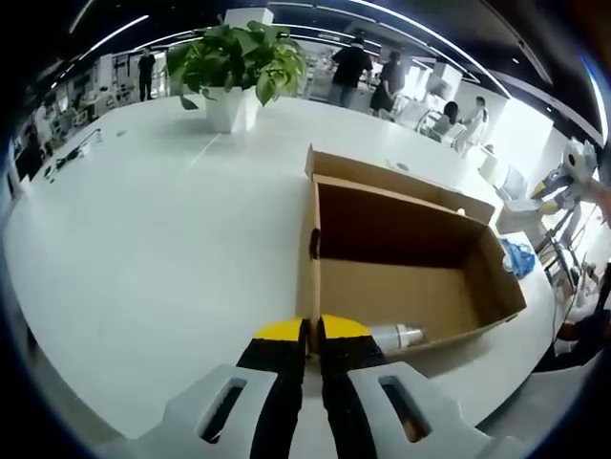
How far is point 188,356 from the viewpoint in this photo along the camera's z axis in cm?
13.4

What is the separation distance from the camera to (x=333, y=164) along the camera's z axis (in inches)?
13.05

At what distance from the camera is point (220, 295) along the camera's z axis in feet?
0.611

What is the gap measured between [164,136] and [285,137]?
35.1 centimetres

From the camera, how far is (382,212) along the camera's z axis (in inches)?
8.40

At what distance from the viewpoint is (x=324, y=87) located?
2.431 m

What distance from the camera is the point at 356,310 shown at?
20.1cm

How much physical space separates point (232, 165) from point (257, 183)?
0.245 feet

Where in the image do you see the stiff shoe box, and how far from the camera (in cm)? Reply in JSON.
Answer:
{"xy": [401, 277], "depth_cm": 24.6}

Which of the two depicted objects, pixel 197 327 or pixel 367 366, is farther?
pixel 197 327

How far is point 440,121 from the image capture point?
222.6 cm

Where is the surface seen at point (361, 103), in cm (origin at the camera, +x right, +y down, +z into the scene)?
(71.3, -182.3, 251.1)

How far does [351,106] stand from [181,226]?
9.922 ft

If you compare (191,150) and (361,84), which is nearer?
(191,150)

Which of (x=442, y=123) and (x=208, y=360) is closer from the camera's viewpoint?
(x=208, y=360)

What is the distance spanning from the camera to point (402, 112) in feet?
6.776

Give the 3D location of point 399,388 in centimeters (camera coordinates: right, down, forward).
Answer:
(2.9, 5.4, 4.7)

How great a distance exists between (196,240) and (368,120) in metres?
0.894
